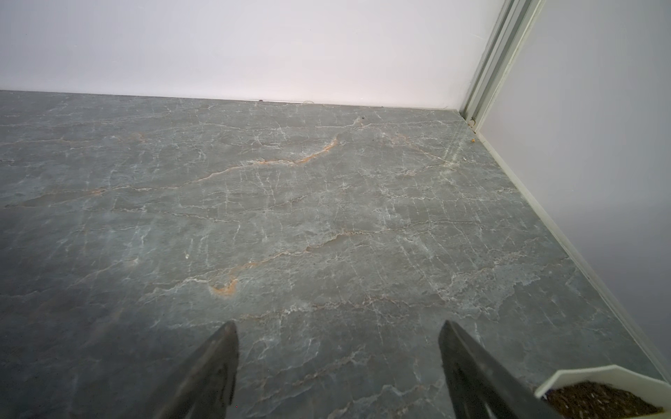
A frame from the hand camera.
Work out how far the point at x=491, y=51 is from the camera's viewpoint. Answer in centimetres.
37.4 centimetres
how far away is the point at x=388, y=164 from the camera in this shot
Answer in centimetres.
29.2 centimetres
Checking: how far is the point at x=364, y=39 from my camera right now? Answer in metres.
0.358 metres
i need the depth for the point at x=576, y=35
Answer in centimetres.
28.3 centimetres
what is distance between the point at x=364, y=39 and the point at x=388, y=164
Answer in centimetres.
20.0 centimetres
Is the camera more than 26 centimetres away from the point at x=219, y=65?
yep
